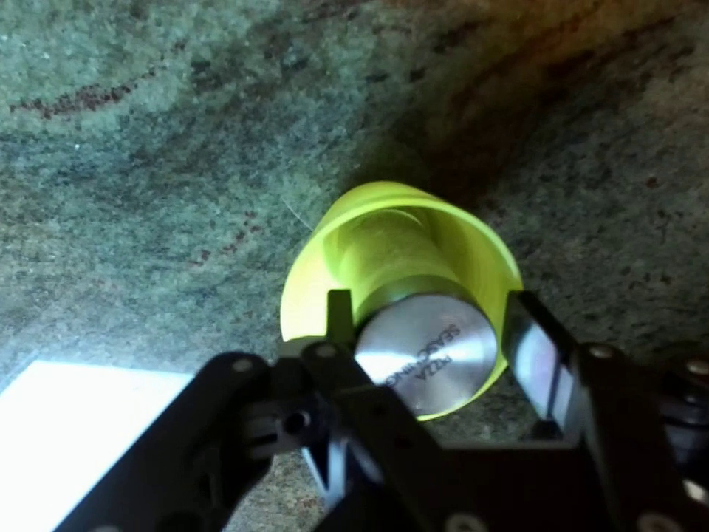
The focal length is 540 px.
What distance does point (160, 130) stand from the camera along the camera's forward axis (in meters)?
0.23

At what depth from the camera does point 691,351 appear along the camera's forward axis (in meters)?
0.28

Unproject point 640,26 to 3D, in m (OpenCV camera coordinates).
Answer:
(0.114, -0.096, 0.224)

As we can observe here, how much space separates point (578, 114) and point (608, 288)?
3.30 inches

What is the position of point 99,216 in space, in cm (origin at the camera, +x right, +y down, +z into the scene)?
(-11.5, -2.2, 23.9)

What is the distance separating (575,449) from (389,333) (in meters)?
0.06

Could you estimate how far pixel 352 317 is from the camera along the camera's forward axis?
14.5 centimetres

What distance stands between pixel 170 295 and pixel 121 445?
93 millimetres

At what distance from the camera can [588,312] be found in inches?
10.50

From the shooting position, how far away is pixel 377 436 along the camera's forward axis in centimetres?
8.9

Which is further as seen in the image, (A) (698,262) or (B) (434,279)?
(A) (698,262)

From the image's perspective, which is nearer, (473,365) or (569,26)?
(473,365)

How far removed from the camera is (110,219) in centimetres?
24.0

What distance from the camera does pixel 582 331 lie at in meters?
0.27

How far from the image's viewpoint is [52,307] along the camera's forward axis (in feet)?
0.83

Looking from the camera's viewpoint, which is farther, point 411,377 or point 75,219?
point 75,219

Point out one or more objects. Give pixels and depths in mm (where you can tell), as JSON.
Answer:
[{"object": "spice bottle", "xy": [430, 347], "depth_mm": 156}, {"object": "yellow-green cup", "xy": [309, 292]}]

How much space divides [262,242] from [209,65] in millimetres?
79
